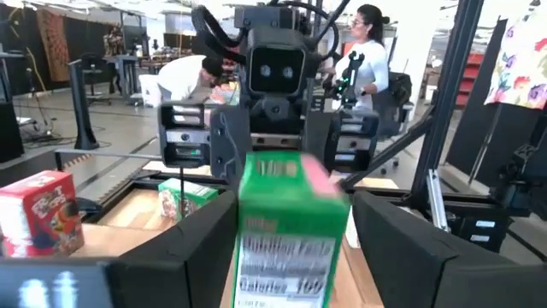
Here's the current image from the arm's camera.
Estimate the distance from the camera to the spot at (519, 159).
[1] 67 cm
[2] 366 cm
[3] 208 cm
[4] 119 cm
1
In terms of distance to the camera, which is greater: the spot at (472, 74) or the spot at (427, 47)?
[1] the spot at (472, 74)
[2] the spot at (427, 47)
2
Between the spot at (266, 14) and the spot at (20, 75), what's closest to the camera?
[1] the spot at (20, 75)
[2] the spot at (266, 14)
2
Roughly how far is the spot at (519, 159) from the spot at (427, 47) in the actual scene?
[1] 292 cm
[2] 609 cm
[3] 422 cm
3
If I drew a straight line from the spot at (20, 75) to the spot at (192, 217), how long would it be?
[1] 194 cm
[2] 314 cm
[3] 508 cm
3
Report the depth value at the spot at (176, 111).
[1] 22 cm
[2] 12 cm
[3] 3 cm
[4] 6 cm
1
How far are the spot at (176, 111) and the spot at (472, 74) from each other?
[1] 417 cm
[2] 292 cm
1
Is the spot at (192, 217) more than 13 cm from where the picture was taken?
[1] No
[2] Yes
1
